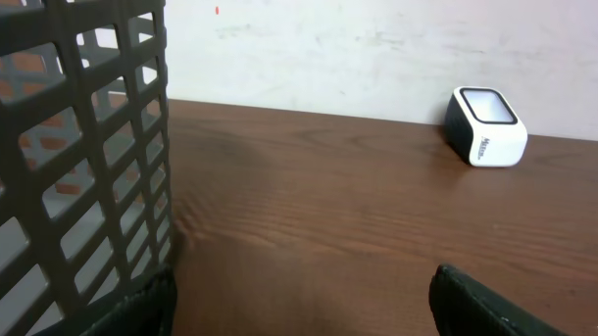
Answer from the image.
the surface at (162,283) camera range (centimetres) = 9
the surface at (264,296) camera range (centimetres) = 27
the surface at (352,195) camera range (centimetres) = 40
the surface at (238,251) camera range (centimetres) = 31
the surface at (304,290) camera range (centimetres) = 28
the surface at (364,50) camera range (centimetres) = 54
